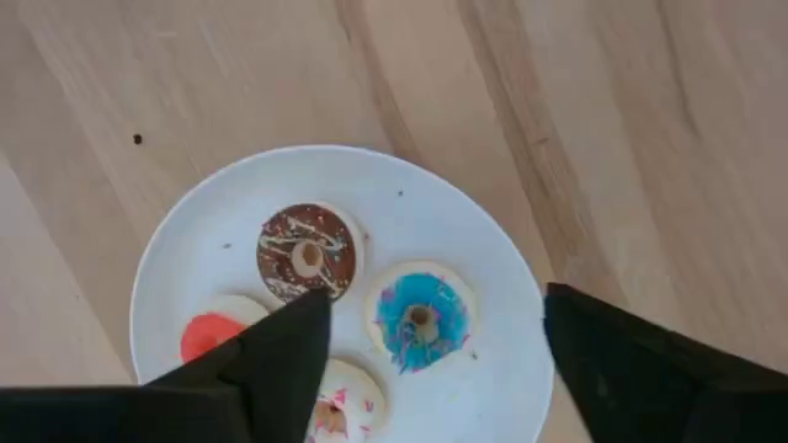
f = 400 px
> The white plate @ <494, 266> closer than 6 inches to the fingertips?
yes
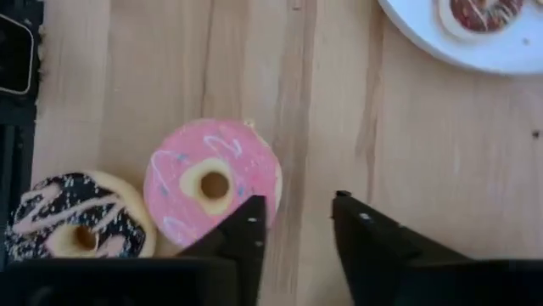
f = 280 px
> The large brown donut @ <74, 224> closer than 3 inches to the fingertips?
no
